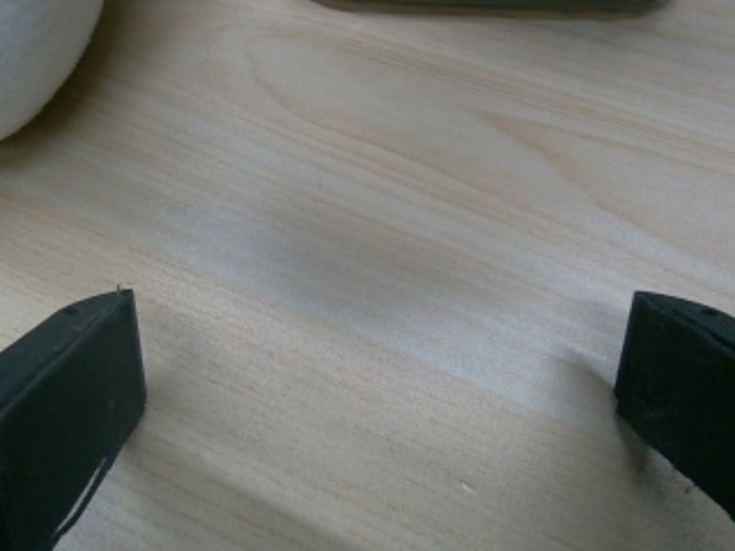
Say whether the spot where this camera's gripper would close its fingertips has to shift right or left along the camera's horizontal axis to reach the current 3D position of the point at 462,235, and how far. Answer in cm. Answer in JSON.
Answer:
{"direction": "right", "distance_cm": 2.1}

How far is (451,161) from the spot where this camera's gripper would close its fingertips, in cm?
4.2

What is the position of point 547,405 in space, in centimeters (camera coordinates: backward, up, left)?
(-10.0, -2.5, -3.5)

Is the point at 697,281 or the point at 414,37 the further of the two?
the point at 414,37

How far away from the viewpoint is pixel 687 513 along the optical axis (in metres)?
0.093

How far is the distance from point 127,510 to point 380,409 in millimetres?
49

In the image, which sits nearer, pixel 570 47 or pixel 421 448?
pixel 421 448

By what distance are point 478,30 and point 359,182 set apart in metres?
0.067

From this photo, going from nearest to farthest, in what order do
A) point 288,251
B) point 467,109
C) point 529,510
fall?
point 529,510, point 288,251, point 467,109

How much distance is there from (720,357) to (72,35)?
0.139 m

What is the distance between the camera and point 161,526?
0.086 metres

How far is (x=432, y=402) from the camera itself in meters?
0.099

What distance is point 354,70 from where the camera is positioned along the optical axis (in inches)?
5.50

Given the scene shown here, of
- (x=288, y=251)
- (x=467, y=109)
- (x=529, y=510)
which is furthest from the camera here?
(x=467, y=109)

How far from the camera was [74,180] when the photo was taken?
118 millimetres

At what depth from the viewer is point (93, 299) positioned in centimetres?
7.3

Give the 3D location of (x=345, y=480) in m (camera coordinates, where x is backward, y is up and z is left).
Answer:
(-0.091, -0.038, 0.004)

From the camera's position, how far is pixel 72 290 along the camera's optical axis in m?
0.105

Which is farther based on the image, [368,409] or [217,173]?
[217,173]

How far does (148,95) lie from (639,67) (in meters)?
0.138

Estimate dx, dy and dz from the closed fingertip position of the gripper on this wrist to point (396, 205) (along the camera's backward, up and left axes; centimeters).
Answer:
(-0.7, 2.3, -0.5)

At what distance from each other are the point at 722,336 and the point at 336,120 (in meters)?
0.096

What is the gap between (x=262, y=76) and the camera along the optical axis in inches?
5.38

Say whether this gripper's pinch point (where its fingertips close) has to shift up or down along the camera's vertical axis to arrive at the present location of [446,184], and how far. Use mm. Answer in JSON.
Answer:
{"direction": "up", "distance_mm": 29}

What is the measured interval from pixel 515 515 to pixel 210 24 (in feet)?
0.491

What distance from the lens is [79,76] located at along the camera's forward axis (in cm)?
13.3

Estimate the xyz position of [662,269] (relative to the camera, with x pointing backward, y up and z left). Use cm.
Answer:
(-11.6, 0.1, -6.6)
